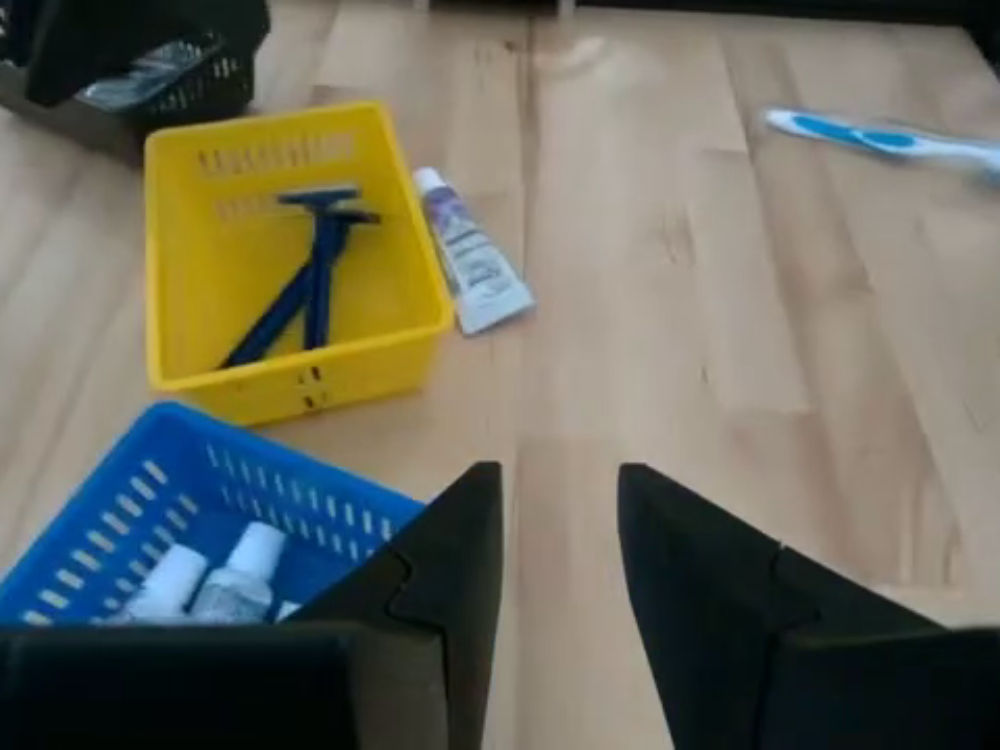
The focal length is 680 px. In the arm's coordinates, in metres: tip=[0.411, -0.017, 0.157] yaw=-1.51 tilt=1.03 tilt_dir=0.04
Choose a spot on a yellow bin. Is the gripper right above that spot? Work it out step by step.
Yellow bin: pixel (230, 238)
Spot straight below the gripper: (518, 722)
Gap right in the image ≈ -0.148 m
Gap up in the image ≈ 0.223 m
Image right, in the arm's axes = (cos(yaw), sin(yaw)) = (cos(-1.51), sin(-1.51)) = (0.061, -0.998)
Image up, in the arm's axes = (-sin(yaw), cos(yaw)) = (0.998, 0.061)
Move = gap right × image right + gap up × image up = -0.148 × (0.061, -0.998) + 0.223 × (0.998, 0.061) = (0.214, 0.161) m
New position = tip + move = (0.411, -0.017) + (0.214, 0.161) = (0.625, 0.144) m
Length of the move = √(0.214² + 0.161²) = 0.268 m
Lined up (within 0.02 m)? 0.268 ≥ 0.02, so no
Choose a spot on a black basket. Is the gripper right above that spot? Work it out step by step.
Black basket: pixel (211, 92)
Spot straight below the gripper: (518, 722)
Gap right in the image ≈ -0.171 m
Gap up in the image ≈ 0.309 m
Image right, in the arm's axes = (cos(yaw), sin(yaw)) = (cos(-1.51), sin(-1.51)) = (0.061, -0.998)
Image up, in the arm's axes = (-sin(yaw), cos(yaw)) = (0.998, 0.061)
Move = gap right × image right + gap up × image up = -0.171 × (0.061, -0.998) + 0.309 × (0.998, 0.061) = (0.298, 0.190) m
New position = tip + move = (0.411, -0.017) + (0.298, 0.190) = (0.709, 0.173) m
Length of the move = √(0.298² + 0.190²) = 0.353 m
Lined up (within 0.02 m)? 0.353 ≥ 0.02, so no
